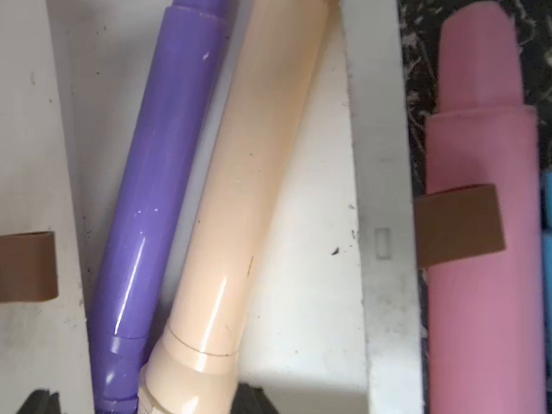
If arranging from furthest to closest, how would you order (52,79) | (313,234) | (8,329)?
(313,234), (52,79), (8,329)

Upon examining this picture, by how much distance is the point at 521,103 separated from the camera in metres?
0.18

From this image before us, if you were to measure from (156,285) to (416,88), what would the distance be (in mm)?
145

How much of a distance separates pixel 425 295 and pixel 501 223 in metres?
0.06

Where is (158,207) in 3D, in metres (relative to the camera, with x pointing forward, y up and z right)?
(0.193, 0.000, -0.057)

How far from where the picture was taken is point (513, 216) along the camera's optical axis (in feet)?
0.58

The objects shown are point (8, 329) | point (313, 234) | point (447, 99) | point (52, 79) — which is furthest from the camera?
point (313, 234)

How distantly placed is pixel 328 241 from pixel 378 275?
0.265 ft

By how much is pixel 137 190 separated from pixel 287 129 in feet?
0.24

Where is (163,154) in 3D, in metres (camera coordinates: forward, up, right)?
(0.189, 0.023, -0.053)

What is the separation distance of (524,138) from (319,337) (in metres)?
0.11

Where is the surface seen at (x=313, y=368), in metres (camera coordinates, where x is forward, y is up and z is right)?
(0.221, -0.073, 0.015)

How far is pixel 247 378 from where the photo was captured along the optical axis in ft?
0.75

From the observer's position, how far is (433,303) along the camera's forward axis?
0.613 ft

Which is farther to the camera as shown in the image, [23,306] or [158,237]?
[158,237]

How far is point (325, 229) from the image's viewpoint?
0.21 meters

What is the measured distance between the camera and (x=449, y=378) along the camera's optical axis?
184 mm

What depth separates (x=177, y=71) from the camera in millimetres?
184

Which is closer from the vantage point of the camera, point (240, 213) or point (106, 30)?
point (240, 213)

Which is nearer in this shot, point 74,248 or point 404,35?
point 74,248

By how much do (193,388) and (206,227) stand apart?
66 millimetres

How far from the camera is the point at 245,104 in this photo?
17.7 centimetres

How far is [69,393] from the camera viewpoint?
0.16 meters
